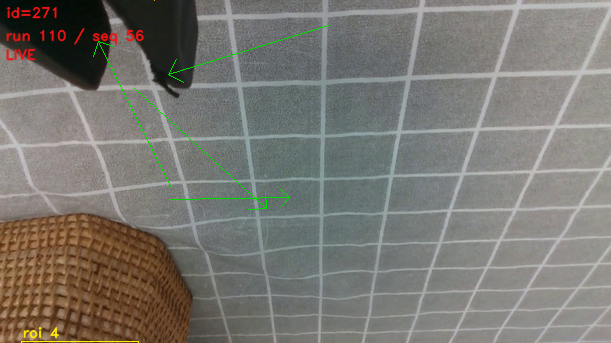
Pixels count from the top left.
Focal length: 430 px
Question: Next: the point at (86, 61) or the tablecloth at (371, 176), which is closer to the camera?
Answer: point at (86, 61)

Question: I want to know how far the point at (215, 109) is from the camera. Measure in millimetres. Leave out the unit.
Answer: 248

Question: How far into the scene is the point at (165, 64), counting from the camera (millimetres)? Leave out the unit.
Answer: 97

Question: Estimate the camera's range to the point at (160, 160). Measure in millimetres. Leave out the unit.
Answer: 275

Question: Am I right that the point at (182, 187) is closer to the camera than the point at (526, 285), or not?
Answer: yes

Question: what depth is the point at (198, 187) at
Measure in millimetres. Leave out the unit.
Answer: 292

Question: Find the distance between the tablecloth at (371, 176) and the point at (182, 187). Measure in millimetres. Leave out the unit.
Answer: 128

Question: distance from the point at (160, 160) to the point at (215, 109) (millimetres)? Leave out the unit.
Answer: 57

